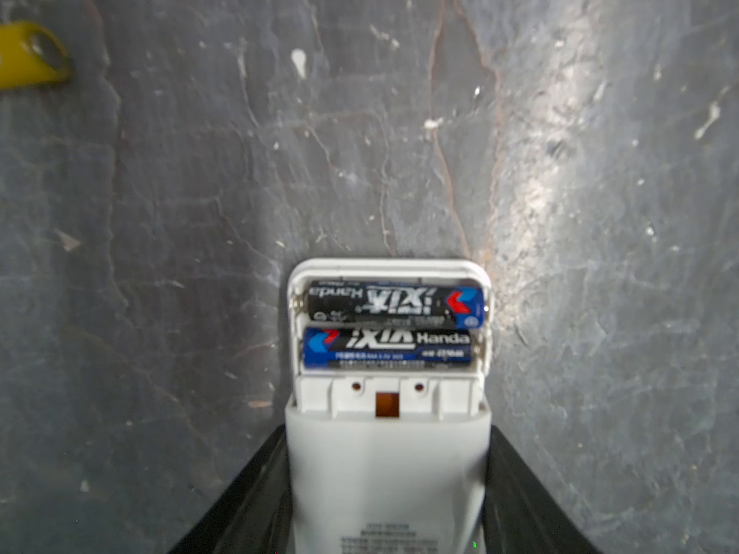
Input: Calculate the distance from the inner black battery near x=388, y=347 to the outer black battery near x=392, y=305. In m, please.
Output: 0.009 m
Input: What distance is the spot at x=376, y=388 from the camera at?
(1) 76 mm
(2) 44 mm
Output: (1)
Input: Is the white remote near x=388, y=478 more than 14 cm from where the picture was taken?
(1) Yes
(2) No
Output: (2)
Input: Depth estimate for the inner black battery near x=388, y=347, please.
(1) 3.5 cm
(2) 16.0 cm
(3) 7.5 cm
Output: (3)
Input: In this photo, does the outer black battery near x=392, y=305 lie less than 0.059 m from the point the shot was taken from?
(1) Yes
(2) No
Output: (2)
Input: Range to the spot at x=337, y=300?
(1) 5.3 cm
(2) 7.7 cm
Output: (2)
